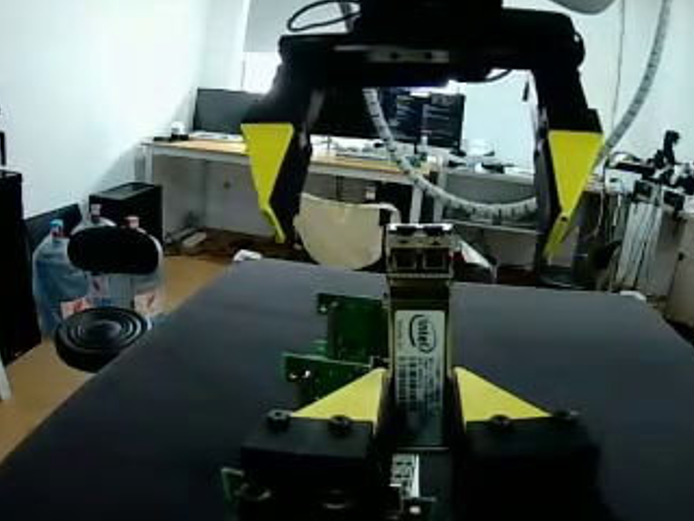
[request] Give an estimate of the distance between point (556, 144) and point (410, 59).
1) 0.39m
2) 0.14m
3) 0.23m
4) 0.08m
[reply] 4
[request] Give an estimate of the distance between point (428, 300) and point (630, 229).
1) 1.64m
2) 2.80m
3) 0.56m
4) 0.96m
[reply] 2
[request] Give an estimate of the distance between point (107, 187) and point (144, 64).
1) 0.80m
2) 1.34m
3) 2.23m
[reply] 1
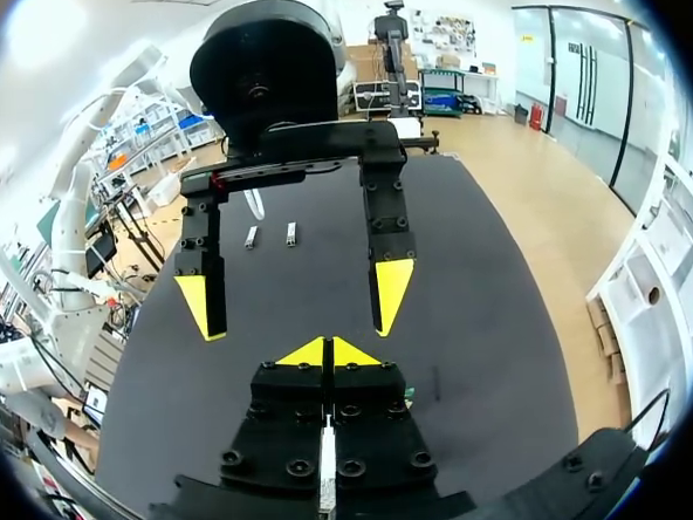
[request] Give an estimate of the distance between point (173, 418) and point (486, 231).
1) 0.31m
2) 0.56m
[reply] 2
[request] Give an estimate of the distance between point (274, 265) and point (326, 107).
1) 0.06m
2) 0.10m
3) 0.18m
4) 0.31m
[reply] 4
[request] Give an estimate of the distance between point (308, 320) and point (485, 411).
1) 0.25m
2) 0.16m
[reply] 1
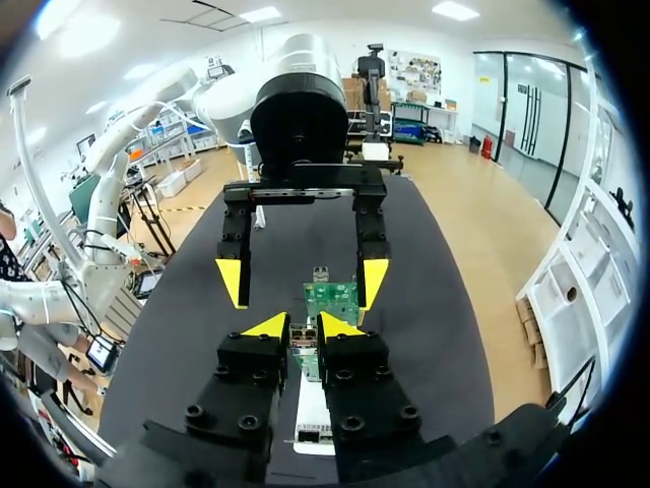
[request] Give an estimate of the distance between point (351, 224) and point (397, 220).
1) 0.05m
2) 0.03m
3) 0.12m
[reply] 3
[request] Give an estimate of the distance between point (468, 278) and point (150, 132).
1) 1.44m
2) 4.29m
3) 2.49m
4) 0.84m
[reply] 2
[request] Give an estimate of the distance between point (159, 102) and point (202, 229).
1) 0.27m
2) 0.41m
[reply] 2
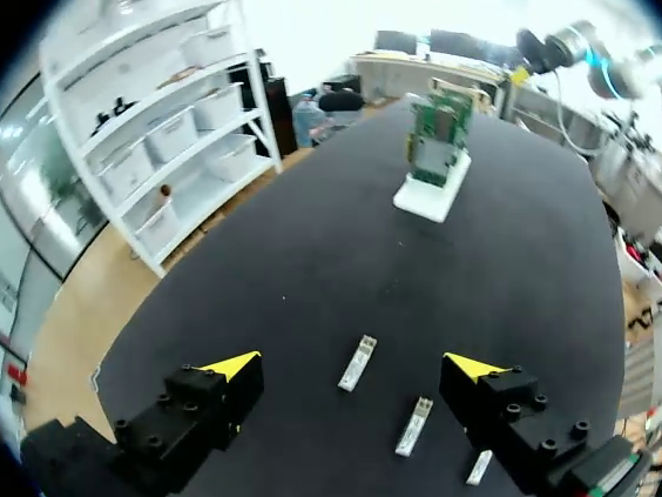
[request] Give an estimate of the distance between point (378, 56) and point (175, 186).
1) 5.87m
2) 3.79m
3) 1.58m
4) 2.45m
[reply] 4
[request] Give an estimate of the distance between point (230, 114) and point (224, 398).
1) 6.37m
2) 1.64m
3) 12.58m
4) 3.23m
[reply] 2
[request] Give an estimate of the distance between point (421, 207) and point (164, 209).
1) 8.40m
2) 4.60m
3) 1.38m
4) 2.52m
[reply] 3
